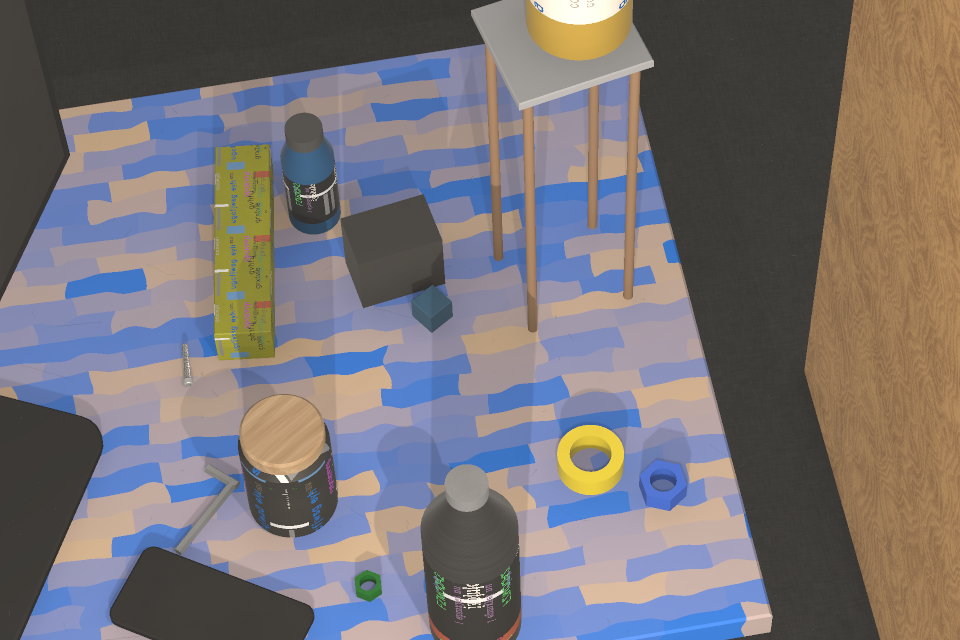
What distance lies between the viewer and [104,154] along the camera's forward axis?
229.2 cm

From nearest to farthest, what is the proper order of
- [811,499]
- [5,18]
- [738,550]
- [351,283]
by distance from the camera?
[5,18] < [738,550] < [351,283] < [811,499]

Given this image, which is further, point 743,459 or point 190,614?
point 743,459

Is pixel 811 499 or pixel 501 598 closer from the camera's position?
pixel 501 598

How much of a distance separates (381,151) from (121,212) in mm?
220

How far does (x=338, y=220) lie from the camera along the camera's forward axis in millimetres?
2248

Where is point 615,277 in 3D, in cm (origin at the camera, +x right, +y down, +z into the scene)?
(10.9, -3.4, 221.0)

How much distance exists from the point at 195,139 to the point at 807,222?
3.072ft

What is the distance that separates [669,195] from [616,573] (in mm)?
1037

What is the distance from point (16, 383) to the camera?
217.1cm

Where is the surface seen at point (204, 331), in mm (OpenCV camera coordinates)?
(-220, 9, 2193)

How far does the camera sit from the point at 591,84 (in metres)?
1.94

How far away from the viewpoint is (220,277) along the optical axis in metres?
2.17

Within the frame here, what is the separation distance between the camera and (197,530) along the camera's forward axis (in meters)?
2.09

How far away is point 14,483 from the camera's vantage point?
2.11 m

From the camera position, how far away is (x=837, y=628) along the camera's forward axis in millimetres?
2748

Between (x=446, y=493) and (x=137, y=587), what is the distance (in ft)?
1.01
